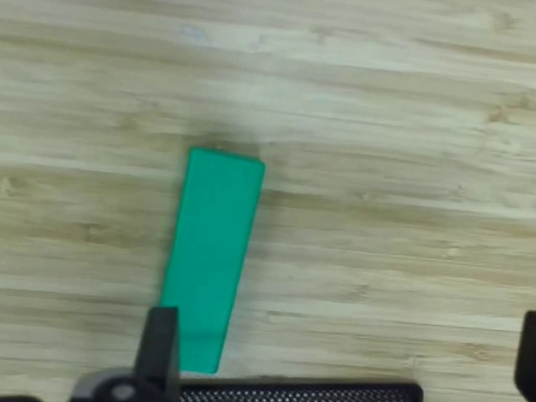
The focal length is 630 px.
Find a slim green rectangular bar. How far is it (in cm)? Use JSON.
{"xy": [222, 184], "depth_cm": 23.4}
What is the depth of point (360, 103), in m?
0.250
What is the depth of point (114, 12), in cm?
23.0
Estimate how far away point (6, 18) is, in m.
0.226
